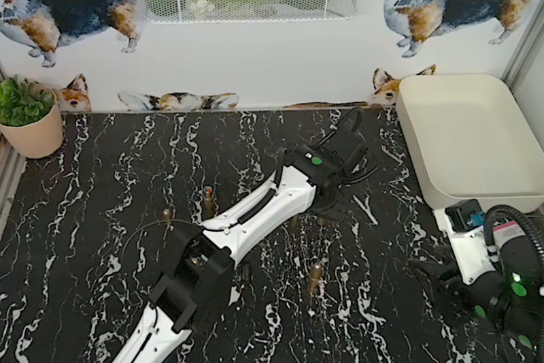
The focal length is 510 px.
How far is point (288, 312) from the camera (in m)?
0.92
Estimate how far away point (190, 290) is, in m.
0.65
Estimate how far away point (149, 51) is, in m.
1.15
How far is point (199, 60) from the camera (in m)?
1.20
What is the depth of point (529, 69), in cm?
115.4
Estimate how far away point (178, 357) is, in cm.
86.7
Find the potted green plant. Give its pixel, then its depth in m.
(27, 114), 1.058 m
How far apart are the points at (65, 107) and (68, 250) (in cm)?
41.4
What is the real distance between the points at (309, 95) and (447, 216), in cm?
70.1
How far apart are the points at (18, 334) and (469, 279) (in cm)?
74.1
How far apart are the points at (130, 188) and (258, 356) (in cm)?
44.7
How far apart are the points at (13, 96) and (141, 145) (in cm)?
28.8
